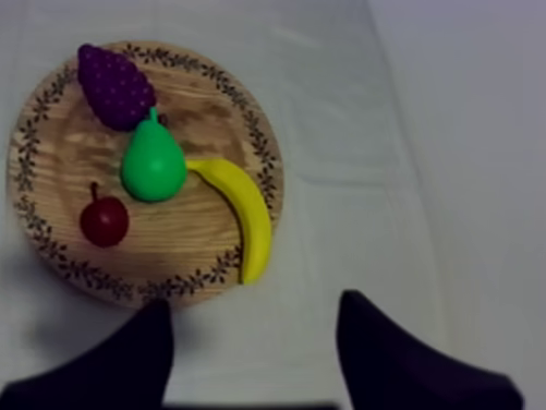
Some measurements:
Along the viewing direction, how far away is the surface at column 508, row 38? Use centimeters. 46.7 centimeters
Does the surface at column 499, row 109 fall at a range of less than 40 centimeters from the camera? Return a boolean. False
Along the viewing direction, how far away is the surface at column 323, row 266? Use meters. 0.499 meters
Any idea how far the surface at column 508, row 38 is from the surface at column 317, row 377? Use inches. 19.5 inches
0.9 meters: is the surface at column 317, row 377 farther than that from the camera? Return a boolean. False
